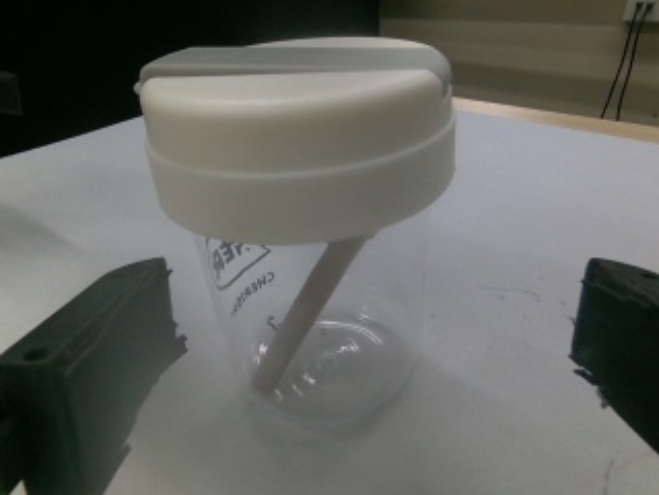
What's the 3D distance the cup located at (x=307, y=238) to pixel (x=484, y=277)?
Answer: Approximately 15.0 cm.
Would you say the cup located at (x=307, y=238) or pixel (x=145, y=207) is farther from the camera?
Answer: Looks like pixel (x=145, y=207).
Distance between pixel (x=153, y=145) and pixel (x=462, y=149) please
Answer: About 29.7 cm apart.
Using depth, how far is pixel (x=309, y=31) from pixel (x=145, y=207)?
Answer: I'd say 101.5 cm.
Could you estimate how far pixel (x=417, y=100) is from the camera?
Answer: Roughly 9.4 cm.
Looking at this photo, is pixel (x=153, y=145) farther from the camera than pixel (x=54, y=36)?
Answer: Nope
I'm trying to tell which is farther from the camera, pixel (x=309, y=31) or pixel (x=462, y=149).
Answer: Pixel (x=309, y=31) sits farther back.
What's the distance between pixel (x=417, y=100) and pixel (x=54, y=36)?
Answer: Approximately 89.6 cm.
